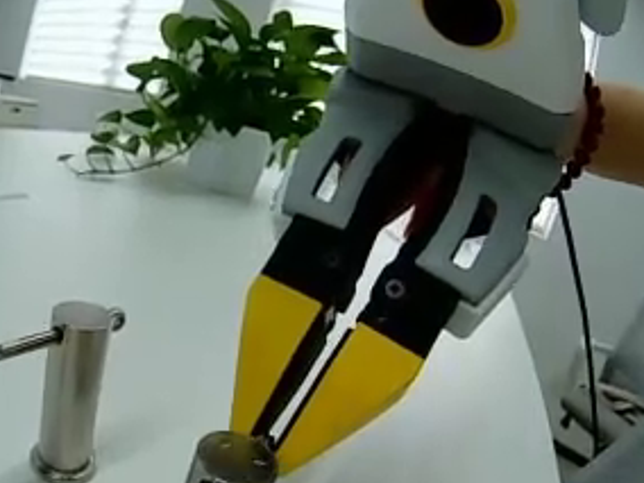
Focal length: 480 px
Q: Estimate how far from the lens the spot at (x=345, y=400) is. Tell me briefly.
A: It's roughly 11.4 cm from the lens.
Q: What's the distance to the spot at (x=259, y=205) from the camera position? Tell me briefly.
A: Roughly 84.4 cm from the viewpoint.
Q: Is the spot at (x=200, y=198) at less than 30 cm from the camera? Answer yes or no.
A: no
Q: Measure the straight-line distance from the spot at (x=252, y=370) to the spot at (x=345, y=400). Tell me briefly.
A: Somewhere around 2.6 cm.
